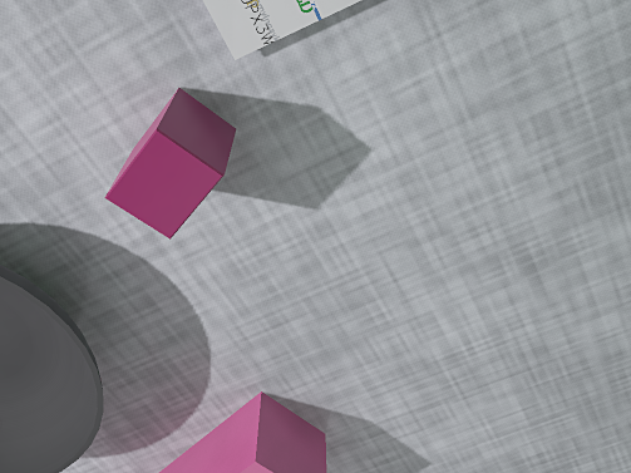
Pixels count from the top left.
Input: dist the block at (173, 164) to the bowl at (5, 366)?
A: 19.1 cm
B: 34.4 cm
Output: A
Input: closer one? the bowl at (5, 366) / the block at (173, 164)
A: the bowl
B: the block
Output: B
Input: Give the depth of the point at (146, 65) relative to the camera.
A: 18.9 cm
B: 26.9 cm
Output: B
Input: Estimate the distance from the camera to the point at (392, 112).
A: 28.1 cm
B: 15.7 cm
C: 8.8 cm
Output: A
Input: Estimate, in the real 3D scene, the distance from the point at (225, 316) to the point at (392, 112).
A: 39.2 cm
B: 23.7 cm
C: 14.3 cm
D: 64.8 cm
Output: C
